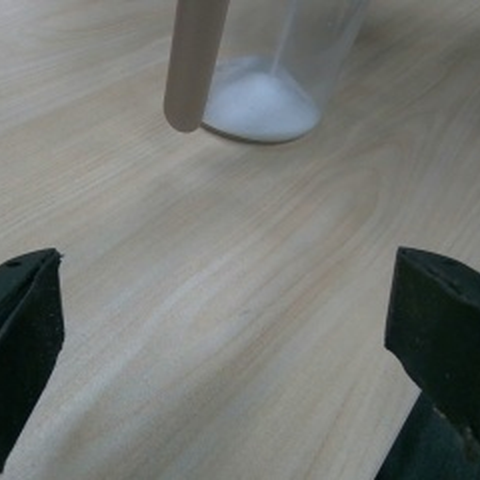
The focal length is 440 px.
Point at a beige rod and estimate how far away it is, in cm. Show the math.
Pixel: (203, 43)
Edges: (170, 58), (213, 67)
Span in the image = √((213 − 170)² + (67 − 58)²) = 44 px
True span ≈ 1.6 cm
Depth = focal length × true span ÷ span in the image = 440 × 1.6 ÷ 44 = 16.0 cm
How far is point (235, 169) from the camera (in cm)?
19.8
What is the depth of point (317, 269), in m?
0.168
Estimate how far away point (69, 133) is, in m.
0.199
